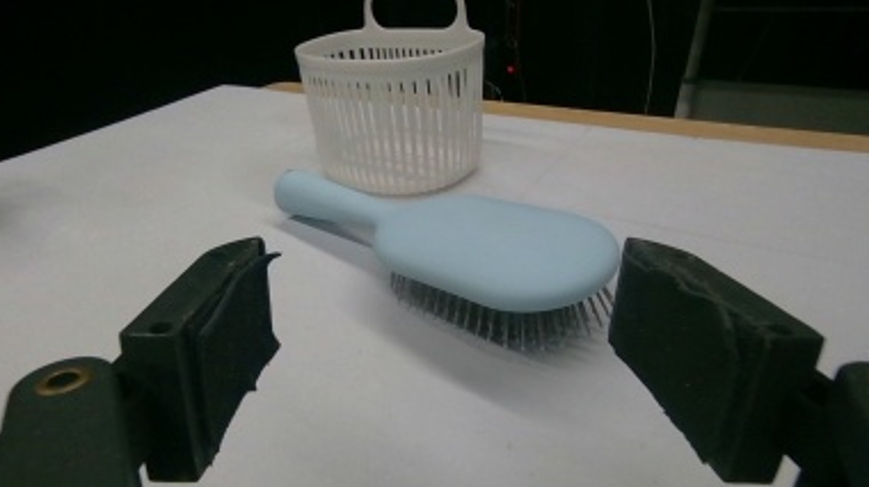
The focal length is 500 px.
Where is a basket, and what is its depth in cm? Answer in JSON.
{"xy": [389, 78], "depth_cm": 29.1}
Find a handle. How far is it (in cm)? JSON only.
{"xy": [309, 195], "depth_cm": 30.6}
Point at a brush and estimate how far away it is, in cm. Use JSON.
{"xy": [501, 264], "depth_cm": 19.4}
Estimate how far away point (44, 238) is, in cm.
34.9
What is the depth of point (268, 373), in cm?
21.7
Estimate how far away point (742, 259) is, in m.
0.25
